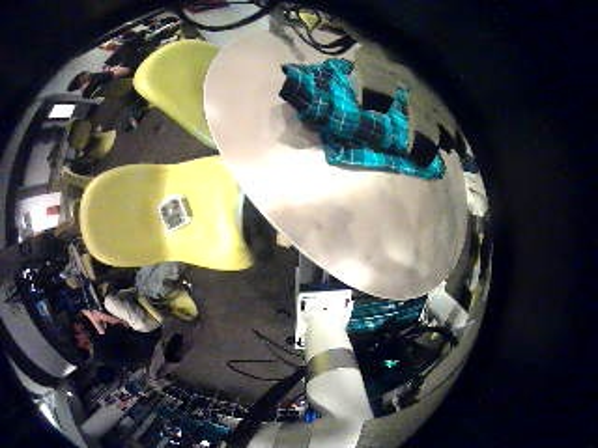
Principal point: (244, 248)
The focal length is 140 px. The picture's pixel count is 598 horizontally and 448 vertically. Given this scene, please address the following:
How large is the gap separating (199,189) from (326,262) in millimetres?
570

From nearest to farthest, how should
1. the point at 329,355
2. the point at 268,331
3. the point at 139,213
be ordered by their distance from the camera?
the point at 329,355 → the point at 139,213 → the point at 268,331

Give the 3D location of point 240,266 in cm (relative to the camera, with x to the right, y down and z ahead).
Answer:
(-1.3, 7.7, 61.2)

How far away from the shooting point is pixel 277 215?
217 millimetres

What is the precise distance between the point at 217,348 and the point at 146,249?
58.81 inches

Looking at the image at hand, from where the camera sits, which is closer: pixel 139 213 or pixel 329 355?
pixel 329 355

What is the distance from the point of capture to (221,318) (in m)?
1.31

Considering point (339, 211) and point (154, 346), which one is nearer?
point (339, 211)

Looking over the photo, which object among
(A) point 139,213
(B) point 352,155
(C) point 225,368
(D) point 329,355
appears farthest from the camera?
(C) point 225,368

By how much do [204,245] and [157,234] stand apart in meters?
0.27

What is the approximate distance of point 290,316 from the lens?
1104 mm

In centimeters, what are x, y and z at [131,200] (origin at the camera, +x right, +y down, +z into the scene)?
(-49.6, -21.4, 50.2)

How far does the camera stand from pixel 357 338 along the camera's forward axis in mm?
280

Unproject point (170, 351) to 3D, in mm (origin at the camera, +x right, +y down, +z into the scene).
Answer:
(-603, 870, 920)

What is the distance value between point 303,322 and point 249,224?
2.625 ft

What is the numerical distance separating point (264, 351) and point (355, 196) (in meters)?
1.63

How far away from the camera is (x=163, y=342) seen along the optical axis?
81.3cm

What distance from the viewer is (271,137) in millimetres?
187

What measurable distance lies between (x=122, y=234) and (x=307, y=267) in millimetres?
875

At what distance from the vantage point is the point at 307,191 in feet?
0.64

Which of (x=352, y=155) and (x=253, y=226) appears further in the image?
(x=253, y=226)

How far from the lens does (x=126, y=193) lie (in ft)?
1.52

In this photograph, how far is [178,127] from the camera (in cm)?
100.5
